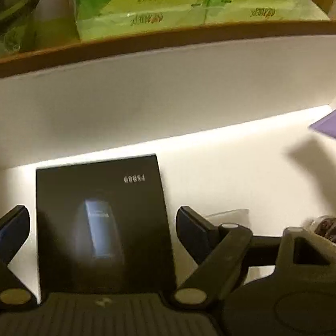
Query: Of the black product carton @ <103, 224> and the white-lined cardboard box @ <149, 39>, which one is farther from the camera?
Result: The black product carton
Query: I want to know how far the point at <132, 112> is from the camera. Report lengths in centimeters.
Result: 19.7cm
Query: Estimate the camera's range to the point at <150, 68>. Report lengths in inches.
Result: 6.4in
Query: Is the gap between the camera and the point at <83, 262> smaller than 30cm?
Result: Yes
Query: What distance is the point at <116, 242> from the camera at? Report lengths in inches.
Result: 6.6in
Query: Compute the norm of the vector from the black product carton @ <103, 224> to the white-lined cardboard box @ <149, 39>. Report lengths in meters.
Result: 0.106m
